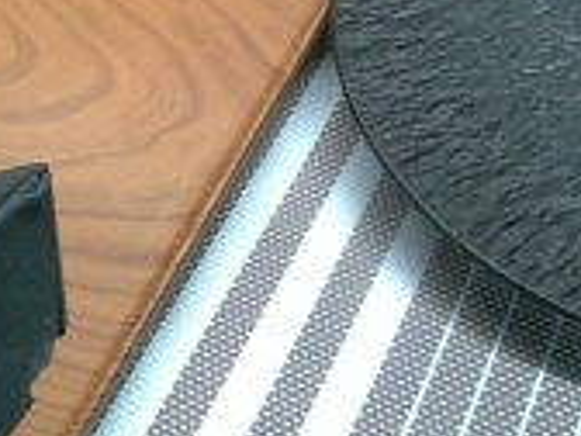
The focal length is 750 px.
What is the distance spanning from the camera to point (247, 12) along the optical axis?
9.64 inches

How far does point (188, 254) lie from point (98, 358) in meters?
0.035

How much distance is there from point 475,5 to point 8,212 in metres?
0.179

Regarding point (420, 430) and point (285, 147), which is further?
point (285, 147)

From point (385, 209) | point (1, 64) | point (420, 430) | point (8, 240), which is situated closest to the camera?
point (8, 240)

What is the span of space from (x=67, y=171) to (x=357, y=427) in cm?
11.0

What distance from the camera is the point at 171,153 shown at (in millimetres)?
225

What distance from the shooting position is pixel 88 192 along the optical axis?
0.222 meters

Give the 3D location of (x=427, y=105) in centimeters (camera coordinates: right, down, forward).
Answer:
(3.8, -3.1, 20.6)

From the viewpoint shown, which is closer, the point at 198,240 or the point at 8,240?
the point at 8,240

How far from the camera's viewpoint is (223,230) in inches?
8.53

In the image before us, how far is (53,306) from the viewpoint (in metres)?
0.093

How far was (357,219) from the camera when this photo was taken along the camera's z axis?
214mm

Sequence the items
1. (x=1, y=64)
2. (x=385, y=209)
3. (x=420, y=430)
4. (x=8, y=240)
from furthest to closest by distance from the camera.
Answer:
1. (x=1, y=64)
2. (x=385, y=209)
3. (x=420, y=430)
4. (x=8, y=240)

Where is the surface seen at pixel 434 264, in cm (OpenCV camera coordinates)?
(4.0, 1.3, 20.7)

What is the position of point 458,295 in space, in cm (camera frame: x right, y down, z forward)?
(4.6, 2.1, 20.3)

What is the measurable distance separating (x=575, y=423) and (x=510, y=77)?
0.096 m

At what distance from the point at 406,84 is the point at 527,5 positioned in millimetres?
53

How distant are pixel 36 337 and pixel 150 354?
4.60 inches

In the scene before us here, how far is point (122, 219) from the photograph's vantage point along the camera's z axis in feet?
0.714

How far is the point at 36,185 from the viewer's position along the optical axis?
0.088 m

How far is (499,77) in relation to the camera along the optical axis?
0.213 meters

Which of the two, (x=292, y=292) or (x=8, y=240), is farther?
(x=292, y=292)
